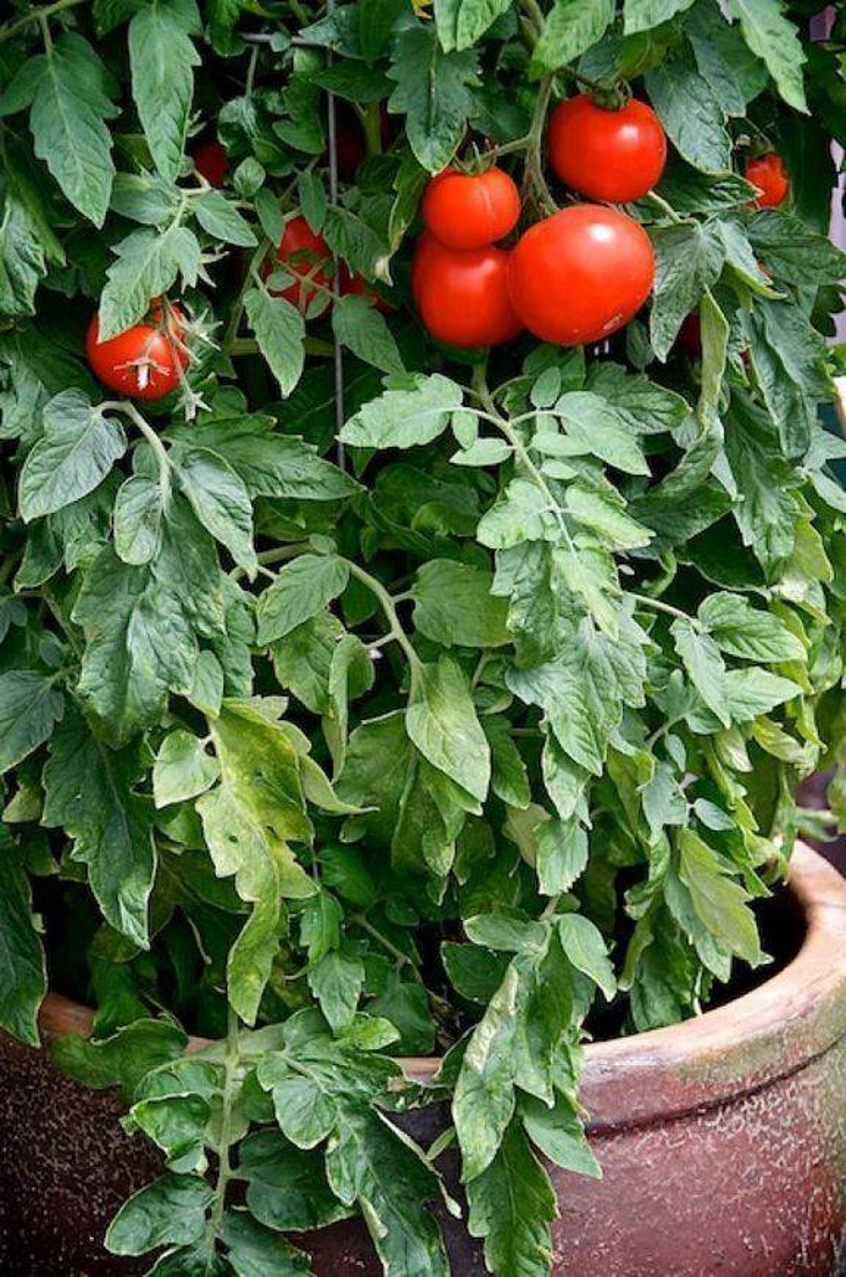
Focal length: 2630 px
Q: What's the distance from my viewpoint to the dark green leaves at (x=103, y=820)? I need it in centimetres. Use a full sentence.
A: The camera is separated from the dark green leaves at (x=103, y=820) by 128.4 centimetres.
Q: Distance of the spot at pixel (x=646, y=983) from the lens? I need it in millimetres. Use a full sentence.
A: In camera coordinates, the spot at pixel (x=646, y=983) has a depth of 1430 millimetres.
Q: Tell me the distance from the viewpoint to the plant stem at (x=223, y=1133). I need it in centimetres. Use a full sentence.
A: The plant stem at (x=223, y=1133) lies at roughly 129.8 centimetres from the camera.
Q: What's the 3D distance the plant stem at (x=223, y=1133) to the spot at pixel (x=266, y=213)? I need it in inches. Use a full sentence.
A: Measured point to point, the plant stem at (x=223, y=1133) and the spot at pixel (x=266, y=213) are 18.0 inches apart.
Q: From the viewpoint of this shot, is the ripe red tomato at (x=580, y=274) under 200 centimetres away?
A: Yes
